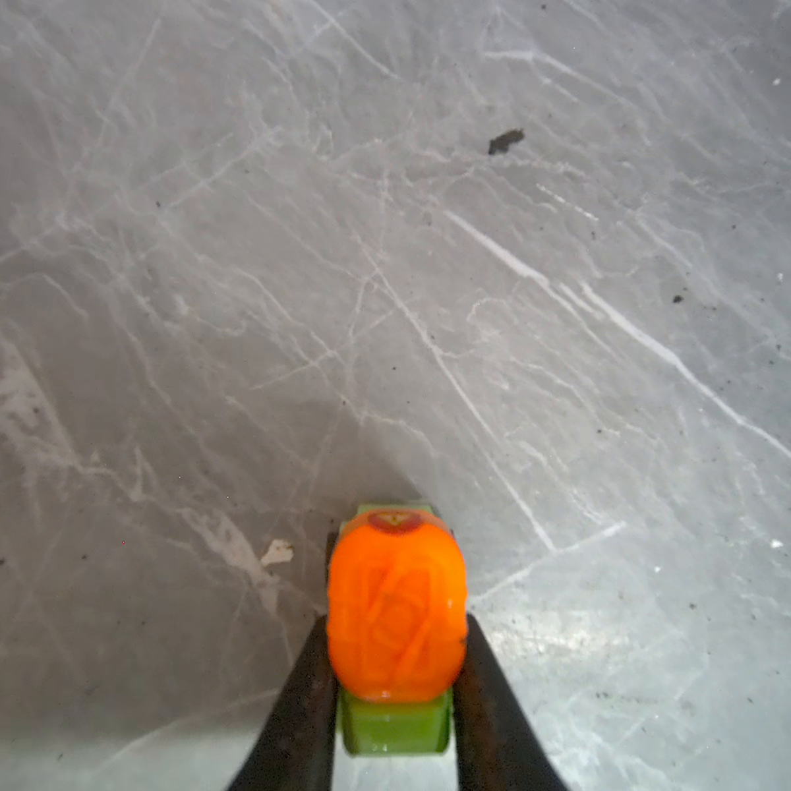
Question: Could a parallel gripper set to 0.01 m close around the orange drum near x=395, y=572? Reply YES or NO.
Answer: NO

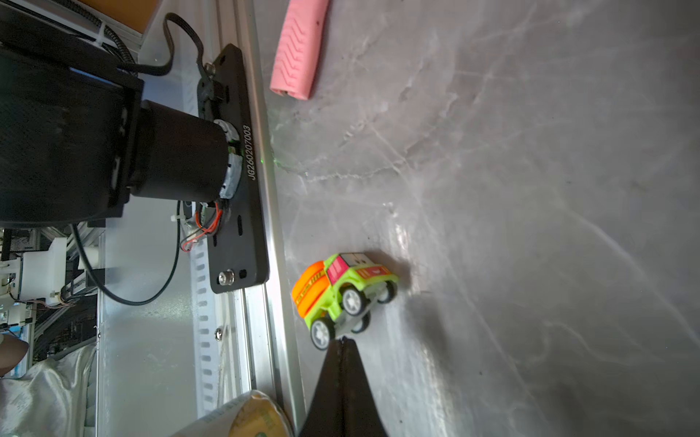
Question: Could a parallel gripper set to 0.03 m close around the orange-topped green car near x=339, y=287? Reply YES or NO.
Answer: NO

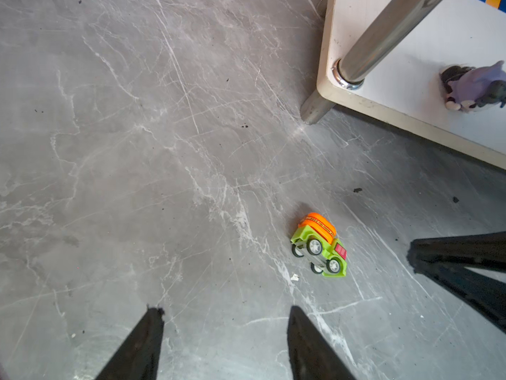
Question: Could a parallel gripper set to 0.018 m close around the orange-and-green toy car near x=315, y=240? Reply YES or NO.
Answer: NO

